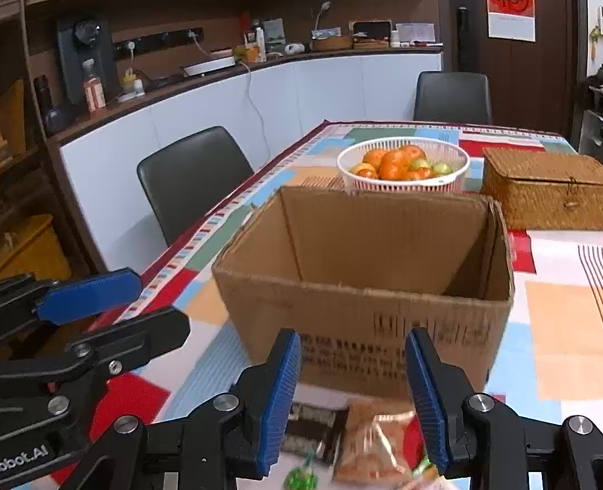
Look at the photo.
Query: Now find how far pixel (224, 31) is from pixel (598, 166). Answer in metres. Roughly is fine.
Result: 2.14 m.
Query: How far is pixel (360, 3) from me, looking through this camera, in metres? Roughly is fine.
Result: 1.77 m.
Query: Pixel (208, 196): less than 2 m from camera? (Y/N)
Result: Y.
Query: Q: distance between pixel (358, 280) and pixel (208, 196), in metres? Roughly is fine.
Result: 0.69 m.
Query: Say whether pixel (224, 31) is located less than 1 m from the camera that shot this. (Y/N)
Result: N.
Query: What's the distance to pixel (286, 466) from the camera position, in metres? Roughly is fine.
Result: 0.26 m.
